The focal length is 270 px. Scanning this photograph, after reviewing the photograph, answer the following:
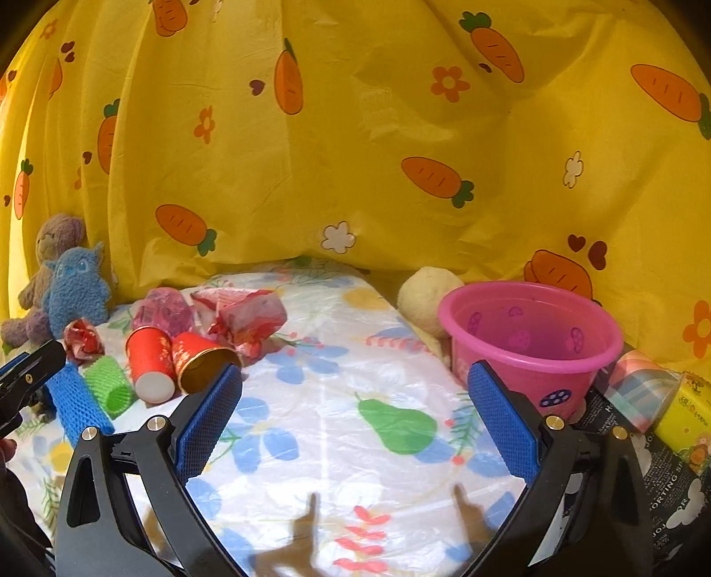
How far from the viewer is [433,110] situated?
45.6 cm

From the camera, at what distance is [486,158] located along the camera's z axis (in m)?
0.490

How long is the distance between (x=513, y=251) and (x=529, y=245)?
2.36 inches

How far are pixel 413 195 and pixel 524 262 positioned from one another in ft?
0.889

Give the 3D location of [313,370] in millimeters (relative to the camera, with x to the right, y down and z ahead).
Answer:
(-47, 94, 313)

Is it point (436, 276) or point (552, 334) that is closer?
point (552, 334)

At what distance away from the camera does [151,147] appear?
1.325 feet

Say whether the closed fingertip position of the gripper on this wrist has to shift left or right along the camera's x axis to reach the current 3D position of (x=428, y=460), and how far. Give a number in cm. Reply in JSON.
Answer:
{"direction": "right", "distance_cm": 6.1}

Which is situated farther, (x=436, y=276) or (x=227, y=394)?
(x=436, y=276)

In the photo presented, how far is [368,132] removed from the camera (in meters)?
0.497

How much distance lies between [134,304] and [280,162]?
420 mm

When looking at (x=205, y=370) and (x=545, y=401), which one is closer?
(x=545, y=401)

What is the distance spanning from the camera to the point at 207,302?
0.340m

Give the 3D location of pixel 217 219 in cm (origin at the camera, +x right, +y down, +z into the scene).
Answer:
(-28.0, -14.9, 50.5)

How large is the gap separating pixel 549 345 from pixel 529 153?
1.228 feet

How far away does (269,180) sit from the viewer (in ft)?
1.407

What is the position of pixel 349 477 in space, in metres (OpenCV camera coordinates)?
(-0.003, 0.147, 0.180)

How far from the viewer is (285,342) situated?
368 millimetres

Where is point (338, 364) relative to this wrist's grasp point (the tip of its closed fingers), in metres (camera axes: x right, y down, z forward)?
(-0.019, 0.052, 0.193)

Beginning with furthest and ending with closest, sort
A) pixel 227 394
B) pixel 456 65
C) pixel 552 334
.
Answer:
pixel 456 65 → pixel 552 334 → pixel 227 394

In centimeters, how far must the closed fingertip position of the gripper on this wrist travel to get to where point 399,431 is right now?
13.7

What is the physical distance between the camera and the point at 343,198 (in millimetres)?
481

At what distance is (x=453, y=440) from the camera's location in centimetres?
20.6

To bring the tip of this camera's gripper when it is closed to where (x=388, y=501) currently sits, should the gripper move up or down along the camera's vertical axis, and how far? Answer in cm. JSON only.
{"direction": "down", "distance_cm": 11.9}

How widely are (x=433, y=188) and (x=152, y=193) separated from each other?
609 millimetres

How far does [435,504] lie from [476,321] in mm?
280

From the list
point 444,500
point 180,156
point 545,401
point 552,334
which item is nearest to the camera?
point 444,500
